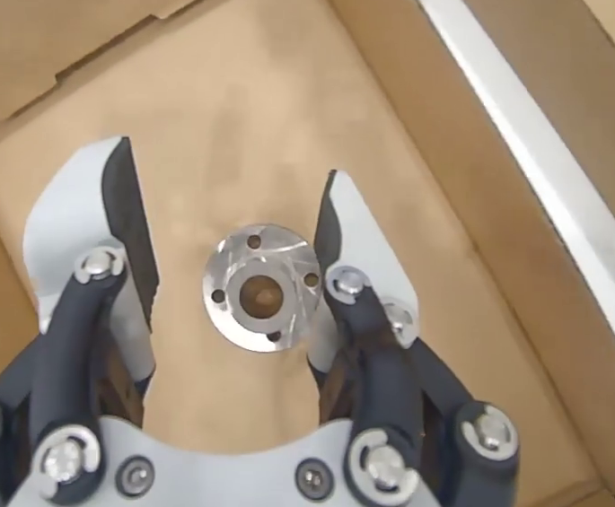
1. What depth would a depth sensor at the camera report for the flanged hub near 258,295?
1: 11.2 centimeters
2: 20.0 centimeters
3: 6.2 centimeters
2
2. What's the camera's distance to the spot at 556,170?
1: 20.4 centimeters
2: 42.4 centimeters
1
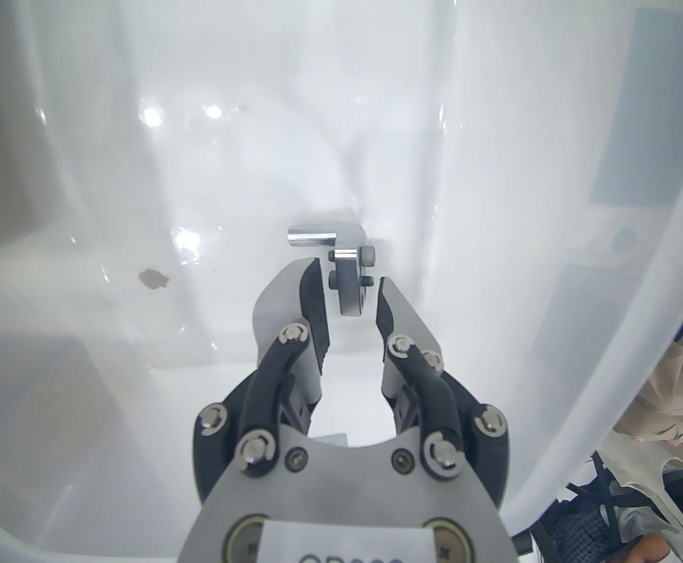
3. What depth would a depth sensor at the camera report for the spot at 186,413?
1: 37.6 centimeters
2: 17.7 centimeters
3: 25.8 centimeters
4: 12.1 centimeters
2
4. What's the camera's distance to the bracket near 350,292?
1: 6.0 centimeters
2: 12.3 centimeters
2
